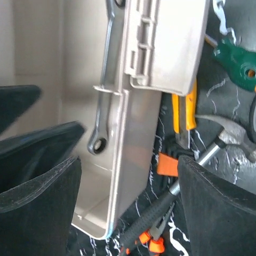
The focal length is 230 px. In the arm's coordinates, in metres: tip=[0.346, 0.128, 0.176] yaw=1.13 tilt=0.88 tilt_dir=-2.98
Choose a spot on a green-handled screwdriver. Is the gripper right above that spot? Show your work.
Green-handled screwdriver: at (238, 63)
Where the gripper would land: (194, 126)
Error right in the picture: about 0.045 m
Error up in the picture: about 0.067 m
Picture right, in the arm's axes = (cos(yaw), sin(yaw)) = (cos(1.13), sin(1.13)) = (0.427, 0.904)
Picture up, in the arm's axes = (-sin(yaw), cos(yaw)) = (-0.904, 0.427)
Move = error right * picture right + error up * picture up = 0.045 * (0.427, 0.904) + 0.067 * (-0.904, 0.427) = (-0.041, 0.069) m
Goal = tip + move = (0.346, 0.128) + (-0.041, 0.069) = (0.305, 0.197) m
Distance to move = sqrt((-0.041)^2 + 0.069^2) = 0.080 m
Lined up (within 0.02 m)? 0.080 >= 0.02, so no
